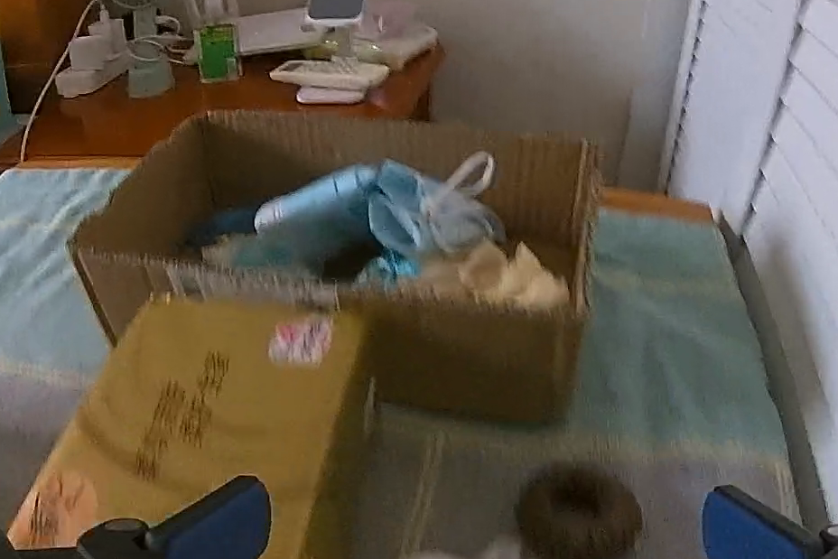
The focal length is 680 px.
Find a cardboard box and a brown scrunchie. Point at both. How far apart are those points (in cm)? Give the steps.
Cardboard box: pixel (485, 358), depth ≈ 25.1 cm
Brown scrunchie: pixel (582, 512), depth ≈ 22.5 cm
Offset across the image ≈ 6.2 cm
Depth offset = 25.1 - 22.5 = 2.6 cm
Total distance = √(offset across the image² + depth offset²) = √(6.2² + 2.6²) = 6.7 cm
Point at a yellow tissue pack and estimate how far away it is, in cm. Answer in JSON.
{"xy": [196, 424], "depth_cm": 19.2}
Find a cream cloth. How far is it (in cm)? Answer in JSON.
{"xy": [512, 273], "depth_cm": 26.6}
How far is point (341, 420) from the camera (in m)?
0.204
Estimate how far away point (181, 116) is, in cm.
66.0
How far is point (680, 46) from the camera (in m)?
0.826
